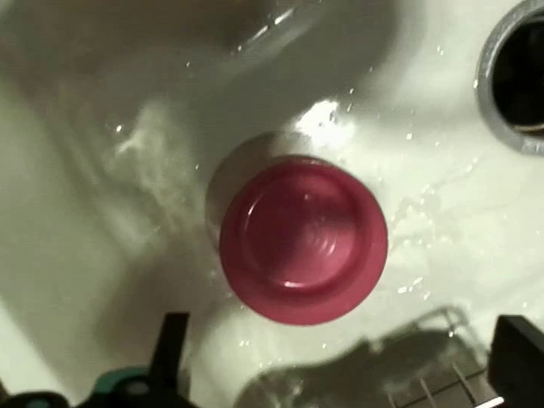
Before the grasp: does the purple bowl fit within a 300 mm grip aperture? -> Yes.
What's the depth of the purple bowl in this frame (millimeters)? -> 420 mm.
